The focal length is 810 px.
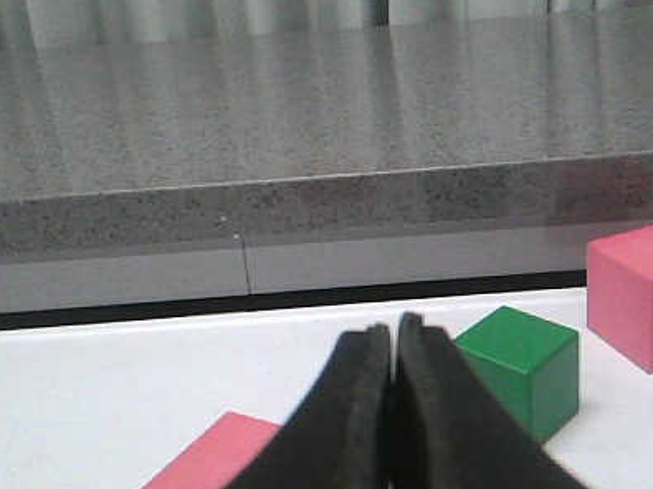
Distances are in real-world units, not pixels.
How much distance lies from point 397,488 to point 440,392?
0.02 meters

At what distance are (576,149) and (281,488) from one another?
1.598 feet

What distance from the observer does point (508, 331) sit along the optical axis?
1.371 ft

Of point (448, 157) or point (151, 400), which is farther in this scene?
point (448, 157)

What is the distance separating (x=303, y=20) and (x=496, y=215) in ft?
2.27

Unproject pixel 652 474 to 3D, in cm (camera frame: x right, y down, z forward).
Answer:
(15.3, 10.8, 38.0)

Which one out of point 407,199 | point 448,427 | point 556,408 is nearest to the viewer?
point 448,427

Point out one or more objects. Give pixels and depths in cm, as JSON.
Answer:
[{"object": "green cube", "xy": [523, 365], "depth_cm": 38.7}]

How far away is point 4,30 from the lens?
122.2 centimetres

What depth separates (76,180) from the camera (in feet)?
1.91

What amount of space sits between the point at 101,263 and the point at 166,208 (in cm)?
6.3

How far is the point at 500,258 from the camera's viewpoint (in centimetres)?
54.9

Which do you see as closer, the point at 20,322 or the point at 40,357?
the point at 40,357

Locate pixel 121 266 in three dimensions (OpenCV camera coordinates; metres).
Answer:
(-0.140, 0.015, 0.573)

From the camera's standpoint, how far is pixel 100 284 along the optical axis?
58.0cm

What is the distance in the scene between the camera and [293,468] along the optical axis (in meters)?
0.08

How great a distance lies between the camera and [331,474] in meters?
0.08

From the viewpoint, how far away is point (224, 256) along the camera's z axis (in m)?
0.56
